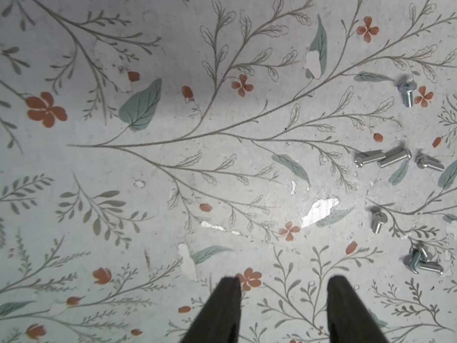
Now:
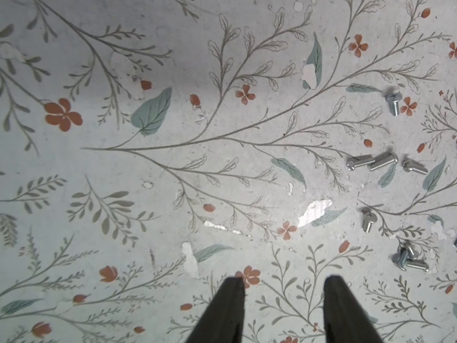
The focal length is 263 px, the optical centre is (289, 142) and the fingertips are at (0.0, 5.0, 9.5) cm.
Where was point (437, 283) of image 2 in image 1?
[452, 286]
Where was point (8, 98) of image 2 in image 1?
out of view
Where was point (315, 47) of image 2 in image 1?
[319, 31]
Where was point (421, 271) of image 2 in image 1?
[434, 273]
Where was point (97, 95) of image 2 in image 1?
[81, 88]
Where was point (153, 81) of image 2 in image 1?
[142, 72]
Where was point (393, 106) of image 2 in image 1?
[407, 97]
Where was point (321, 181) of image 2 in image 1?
[327, 178]
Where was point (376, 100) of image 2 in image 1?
[388, 90]
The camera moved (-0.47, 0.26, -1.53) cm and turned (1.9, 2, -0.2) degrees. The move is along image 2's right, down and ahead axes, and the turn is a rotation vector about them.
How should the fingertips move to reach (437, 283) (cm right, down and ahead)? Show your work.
In image 1: (452, 286)
Lens distortion: small
Corrected for the turn = (452, 286) rotated by (-1.9, -2, 0.2) degrees = (442, 295)
Disparity in y = 295 - 283 = 12 px
Pixels from centre = 295 - 142 = 153 px
Depth = (focal length * move down - pixels from centre * move ahead) / disparity = (263 * 0.26 - 153 * (-1.53)) / 12 = (68.38 - (-234.09)) / 12 = 302.47 / 12 = 25.2 cm
Right of the camera: about 14.4 cm
Down from the camera: about 12.7 cm
Offset = (right, down, depth) - fingertips = (14.4, 12.7, 25.2) - (0.0, 5.0, 9.5) = (14.4, 7.7, 15.7) cm
Between the fingers? no
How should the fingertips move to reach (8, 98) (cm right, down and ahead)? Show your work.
In image 1: out of view, so can't triangulate
Depth by eye: about 14.6 cm
Right of the camera = (x - centre x) * depth / focal length = (8 - 289) * 14.6 / 263 = -15.6 cm
Down from the camera = (y - centre y) * depth / focal length = (98 - 142) * 14.6 / 263 = -2.4 cm
Offset = (right, down, depth) - fingertips = (-15.6, -2.4, 14.6) - (0.0, 5.0, 9.5) = (-15.6, -7.4, 5.1) cm
Between the fingers? no
